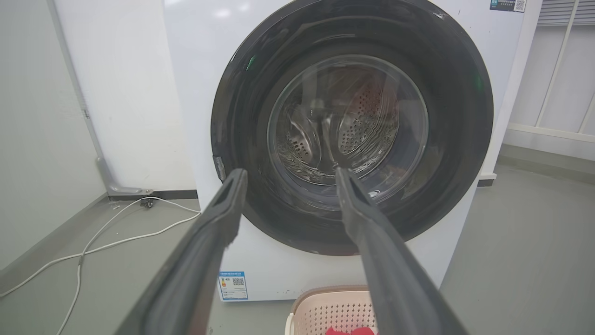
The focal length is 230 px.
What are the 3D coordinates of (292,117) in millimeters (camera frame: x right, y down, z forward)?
(-5, -86, 448)

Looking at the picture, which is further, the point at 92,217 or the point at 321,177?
the point at 92,217

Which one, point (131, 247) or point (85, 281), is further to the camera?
point (131, 247)

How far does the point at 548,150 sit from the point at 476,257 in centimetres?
120.9

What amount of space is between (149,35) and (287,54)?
0.824 metres

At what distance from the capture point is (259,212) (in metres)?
0.457

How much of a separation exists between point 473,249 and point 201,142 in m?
0.963

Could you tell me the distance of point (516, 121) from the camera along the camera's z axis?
141.4 centimetres

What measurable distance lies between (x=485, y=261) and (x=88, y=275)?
1348mm

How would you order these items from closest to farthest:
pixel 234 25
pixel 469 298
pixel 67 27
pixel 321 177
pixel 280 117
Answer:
pixel 234 25 < pixel 280 117 < pixel 321 177 < pixel 469 298 < pixel 67 27

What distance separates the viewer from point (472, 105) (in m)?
0.366

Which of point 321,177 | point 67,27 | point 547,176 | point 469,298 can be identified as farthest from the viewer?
point 547,176

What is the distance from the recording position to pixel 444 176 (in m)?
0.428

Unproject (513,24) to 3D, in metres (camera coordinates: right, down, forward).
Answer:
(0.372, -0.233, 0.364)

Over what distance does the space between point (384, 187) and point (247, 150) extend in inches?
11.92

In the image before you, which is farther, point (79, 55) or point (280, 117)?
point (79, 55)

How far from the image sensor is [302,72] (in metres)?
0.385

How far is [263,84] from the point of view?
374 millimetres

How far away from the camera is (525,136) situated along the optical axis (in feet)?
4.626

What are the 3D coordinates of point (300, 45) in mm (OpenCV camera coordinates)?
(9, -177, 347)

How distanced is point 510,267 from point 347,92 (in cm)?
83.4

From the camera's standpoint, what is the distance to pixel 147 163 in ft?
3.570

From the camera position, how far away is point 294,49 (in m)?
0.349
